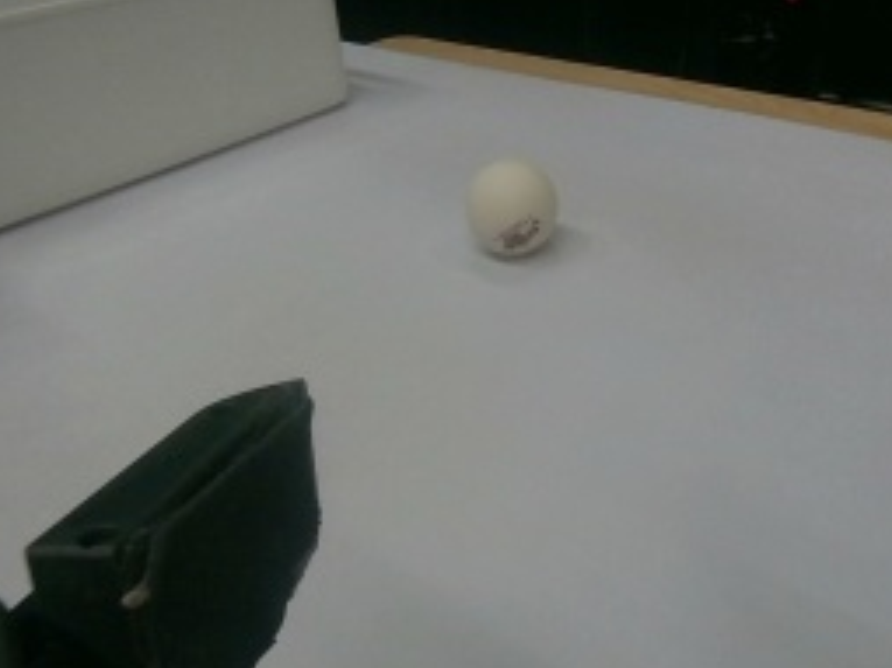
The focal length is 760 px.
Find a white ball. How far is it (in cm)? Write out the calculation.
Position in the image: (515, 197)
Edges: (512, 162), (512, 257)
Span in the image = 257 - 162 = 95 px
Actual span ≈ 3.9 cm
Depth = focal length · actual span / span in the image = 760 · 3.9 / 95 = 31.2 cm
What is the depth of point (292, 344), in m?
0.29
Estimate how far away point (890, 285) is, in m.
0.30
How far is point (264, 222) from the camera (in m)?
0.38
